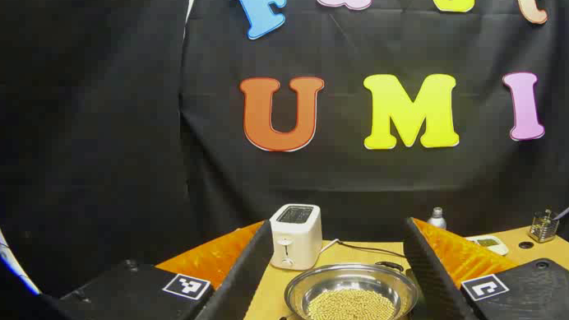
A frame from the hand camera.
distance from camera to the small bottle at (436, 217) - 60.5 centimeters
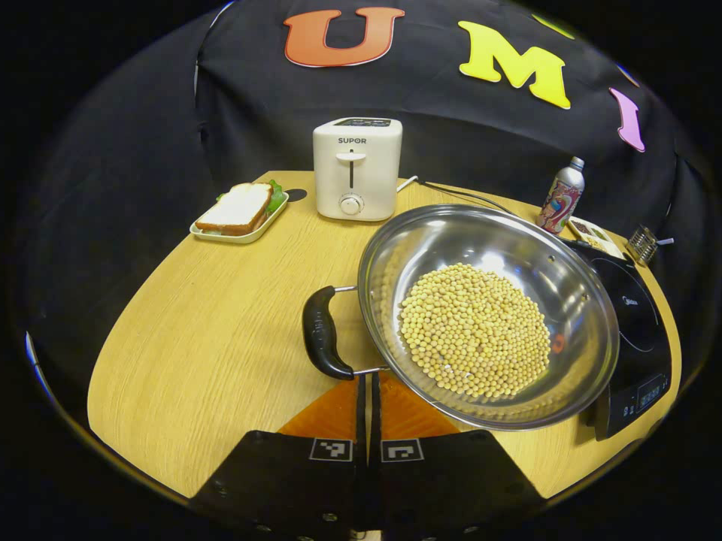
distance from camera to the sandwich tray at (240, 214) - 31.5 centimeters
